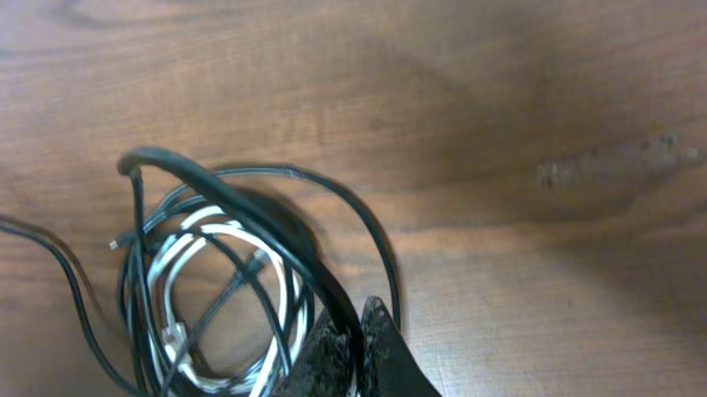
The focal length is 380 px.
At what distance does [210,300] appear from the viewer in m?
0.24

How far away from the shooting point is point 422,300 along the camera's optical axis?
0.727ft

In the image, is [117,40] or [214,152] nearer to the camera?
[214,152]

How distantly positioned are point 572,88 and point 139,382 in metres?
0.33

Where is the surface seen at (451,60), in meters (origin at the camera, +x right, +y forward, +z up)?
(0.063, 0.245, 0.089)

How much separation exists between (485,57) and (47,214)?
1.104 feet

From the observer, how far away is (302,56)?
26.6cm

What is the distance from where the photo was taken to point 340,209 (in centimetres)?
24.1

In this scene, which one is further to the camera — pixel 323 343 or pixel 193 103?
pixel 193 103

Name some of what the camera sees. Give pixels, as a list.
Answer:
- black cable [237, 203]
- white cable [213, 230]

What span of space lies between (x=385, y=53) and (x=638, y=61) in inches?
5.91

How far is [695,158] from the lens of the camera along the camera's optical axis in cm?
20.9

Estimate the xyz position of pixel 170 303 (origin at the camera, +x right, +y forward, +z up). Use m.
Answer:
(-0.123, 0.250, -0.070)

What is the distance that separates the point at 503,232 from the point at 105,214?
0.27m

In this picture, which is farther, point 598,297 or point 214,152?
point 214,152

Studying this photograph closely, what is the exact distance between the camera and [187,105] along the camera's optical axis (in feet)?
0.91

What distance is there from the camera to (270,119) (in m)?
0.26

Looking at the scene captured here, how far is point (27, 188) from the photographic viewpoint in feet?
0.95
